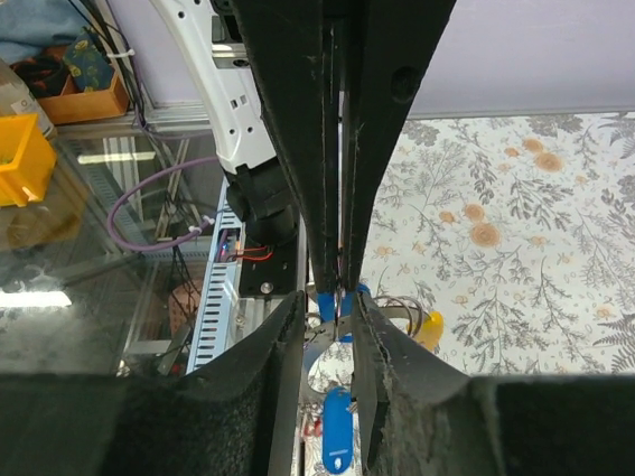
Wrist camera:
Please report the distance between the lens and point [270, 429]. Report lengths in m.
0.061 m
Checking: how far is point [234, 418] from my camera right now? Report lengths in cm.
4.8 cm
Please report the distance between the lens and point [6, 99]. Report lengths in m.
0.668 m
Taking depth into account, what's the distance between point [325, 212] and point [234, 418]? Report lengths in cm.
9.3 cm
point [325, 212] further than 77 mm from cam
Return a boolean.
True
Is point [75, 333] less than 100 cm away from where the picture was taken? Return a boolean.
True
